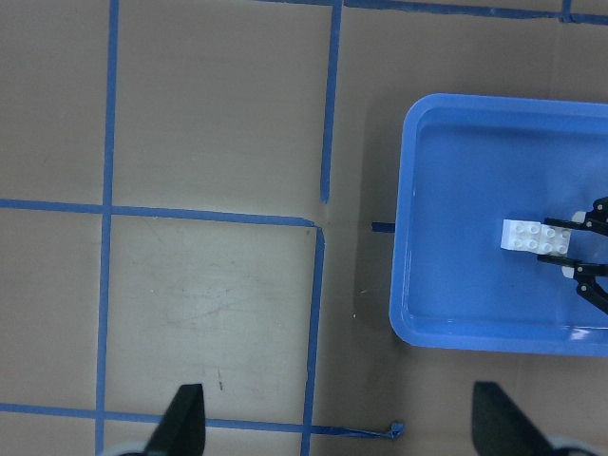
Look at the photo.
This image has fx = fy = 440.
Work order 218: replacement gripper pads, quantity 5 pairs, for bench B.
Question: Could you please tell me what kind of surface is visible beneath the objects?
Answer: A flat surface with a grid of blue lines

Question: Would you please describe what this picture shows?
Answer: A blue tray holding a white studded block, with dark gripper-like parts beside the block, rests on a brownish-grey surface marked with blue lines.

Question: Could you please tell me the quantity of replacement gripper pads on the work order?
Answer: 5 pairs

Question: Report the depth value at point column 200, row 215. Roughly is fine. Tell me briefly.
Answer: It's roughly 49cm from the lens.

Question: How far from the camera would you say the blue tray at pixel column 455, row 285 is? Roughly is fine. Tell me briefly.
Answer: The depth is 50cm.

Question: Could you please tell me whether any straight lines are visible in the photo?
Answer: Yes, there are.

